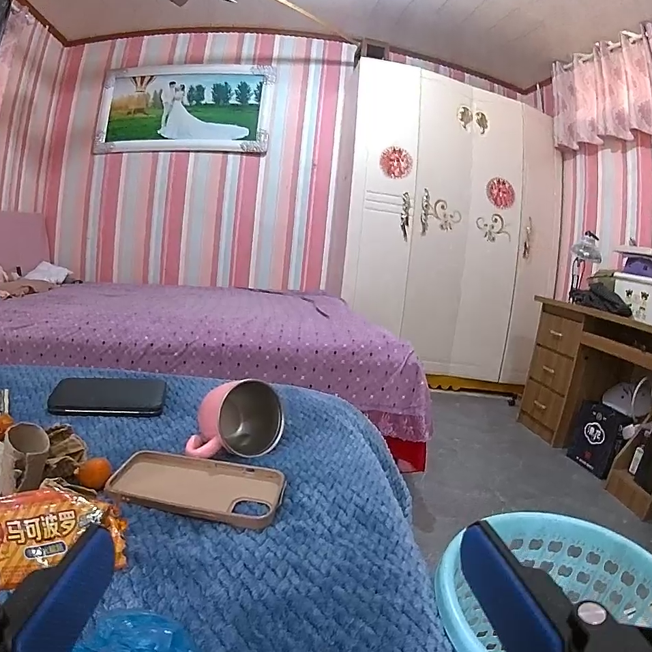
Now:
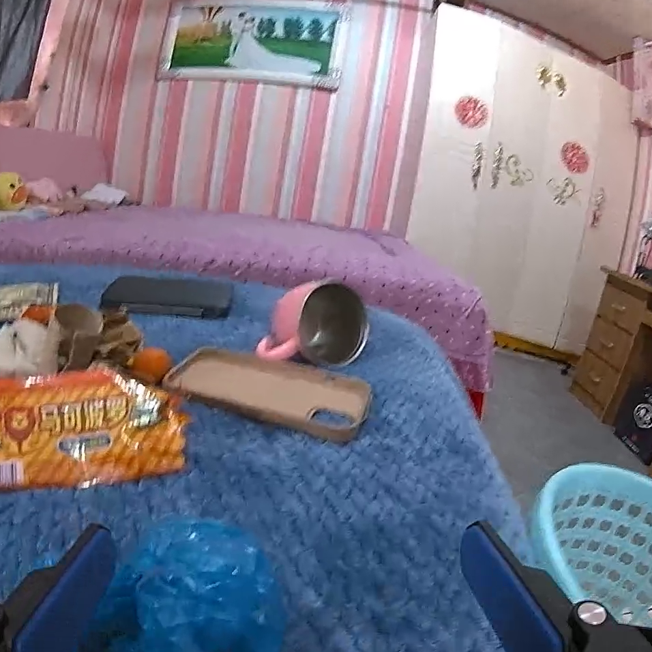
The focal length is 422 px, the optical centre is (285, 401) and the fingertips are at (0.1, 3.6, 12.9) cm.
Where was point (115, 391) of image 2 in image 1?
[65, 505]
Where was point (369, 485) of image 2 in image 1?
[280, 566]
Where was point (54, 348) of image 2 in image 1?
[10, 465]
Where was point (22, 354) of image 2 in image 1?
out of view
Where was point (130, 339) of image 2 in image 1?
[75, 450]
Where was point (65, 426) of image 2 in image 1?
[28, 537]
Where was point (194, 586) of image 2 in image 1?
out of view
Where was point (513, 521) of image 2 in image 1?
[416, 580]
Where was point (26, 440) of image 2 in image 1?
out of view
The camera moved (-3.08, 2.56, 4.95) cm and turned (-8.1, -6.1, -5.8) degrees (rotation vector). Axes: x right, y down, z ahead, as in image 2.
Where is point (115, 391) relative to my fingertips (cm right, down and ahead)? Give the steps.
In image 1: (65, 505)
Lens distortion: too large to triangulate
Depth: about 22.2 cm
Right of the camera: about -9.5 cm
Down from the camera: about -0.5 cm
From the fingertips = (right, down, depth) - fingertips = (-9.5, -0.5, 22.2) - (0.1, 3.6, 12.9) = (-9.6, -4.1, 9.3) cm
Between the fingers? no
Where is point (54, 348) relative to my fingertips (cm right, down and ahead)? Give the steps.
In image 1: (10, 465)
Lens distortion: too large to triangulate
Depth: about 25.2 cm
Right of the camera: about -15.6 cm
Down from the camera: about -3.6 cm
From the fingertips = (right, down, depth) - fingertips = (-15.6, -3.6, 25.2) - (0.1, 3.6, 12.9) = (-15.7, -7.2, 12.3) cm
Between the fingers? no
